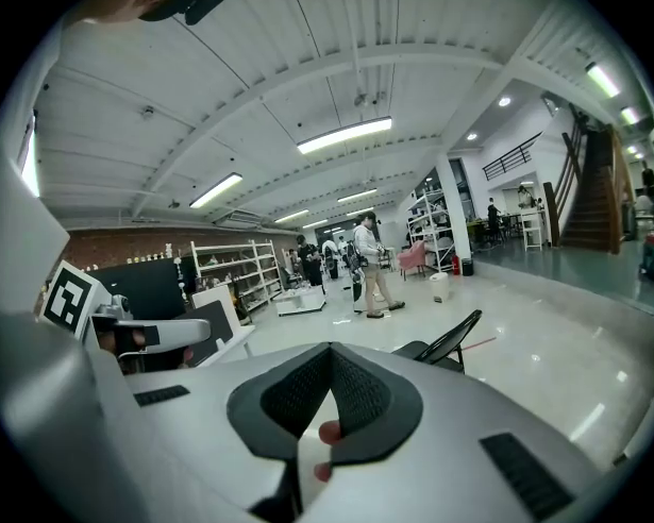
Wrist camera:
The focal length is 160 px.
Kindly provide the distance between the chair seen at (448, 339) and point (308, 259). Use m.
3.13

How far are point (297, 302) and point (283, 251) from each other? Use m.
1.94

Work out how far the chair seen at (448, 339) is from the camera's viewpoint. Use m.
0.42

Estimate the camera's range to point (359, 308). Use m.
2.69

